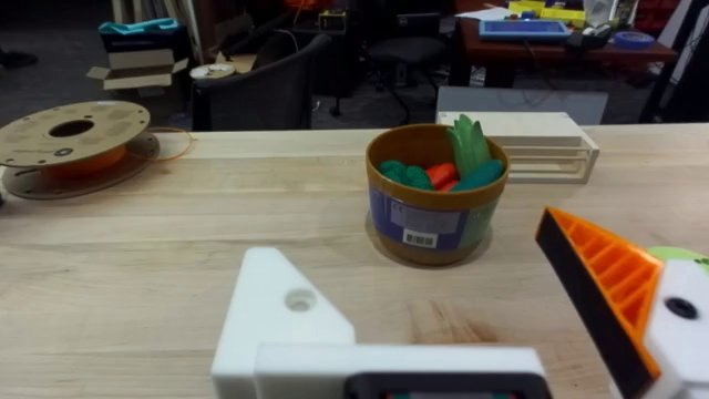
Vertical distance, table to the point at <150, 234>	0mm
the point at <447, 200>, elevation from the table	91mm
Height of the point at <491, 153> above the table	90mm
